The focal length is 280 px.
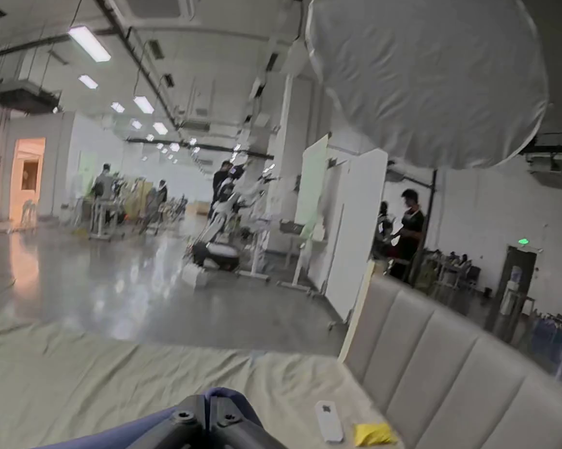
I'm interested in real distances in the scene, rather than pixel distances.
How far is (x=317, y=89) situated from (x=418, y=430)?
6669 mm

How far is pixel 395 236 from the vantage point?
12.192 ft

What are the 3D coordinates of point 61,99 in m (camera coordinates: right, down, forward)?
(-5.452, -3.801, 5.373)

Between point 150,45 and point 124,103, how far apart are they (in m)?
1.888

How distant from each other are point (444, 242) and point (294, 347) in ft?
22.913

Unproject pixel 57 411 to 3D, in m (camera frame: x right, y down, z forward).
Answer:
(-0.479, 0.401, 0.359)

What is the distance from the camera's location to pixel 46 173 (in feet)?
16.781

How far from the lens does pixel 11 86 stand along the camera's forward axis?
3.694 metres

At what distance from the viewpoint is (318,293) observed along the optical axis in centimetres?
352.7

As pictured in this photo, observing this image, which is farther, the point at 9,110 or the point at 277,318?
the point at 9,110

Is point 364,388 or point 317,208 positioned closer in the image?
point 364,388

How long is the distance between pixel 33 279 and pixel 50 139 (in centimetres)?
524.3

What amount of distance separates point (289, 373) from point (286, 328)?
163.3 cm

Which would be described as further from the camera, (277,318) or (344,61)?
(277,318)

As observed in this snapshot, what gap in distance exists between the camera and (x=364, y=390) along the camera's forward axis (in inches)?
30.44

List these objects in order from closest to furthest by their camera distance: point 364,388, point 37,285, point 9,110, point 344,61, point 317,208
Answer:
point 364,388
point 344,61
point 37,285
point 317,208
point 9,110

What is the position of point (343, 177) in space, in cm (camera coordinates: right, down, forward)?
(82.2, -61.9, 359.0)

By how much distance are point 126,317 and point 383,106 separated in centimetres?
219.3

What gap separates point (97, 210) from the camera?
16.299ft

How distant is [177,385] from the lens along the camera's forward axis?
2.003 ft

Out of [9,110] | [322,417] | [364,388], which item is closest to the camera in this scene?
[322,417]

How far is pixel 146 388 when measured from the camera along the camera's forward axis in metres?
0.558

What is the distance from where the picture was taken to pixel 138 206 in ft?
19.845
